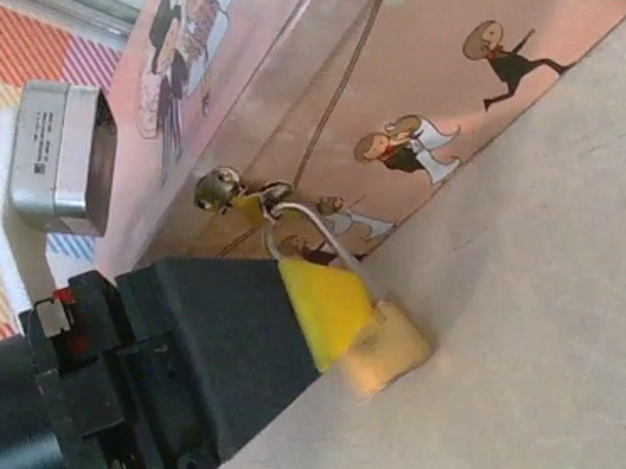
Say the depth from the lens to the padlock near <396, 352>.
approx. 0.225 m

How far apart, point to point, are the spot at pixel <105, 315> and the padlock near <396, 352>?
approx. 0.099 m

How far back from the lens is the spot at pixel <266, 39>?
approx. 0.195 m

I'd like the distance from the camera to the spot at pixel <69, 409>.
approx. 0.161 m

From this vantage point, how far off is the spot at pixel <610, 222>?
approx. 0.182 m

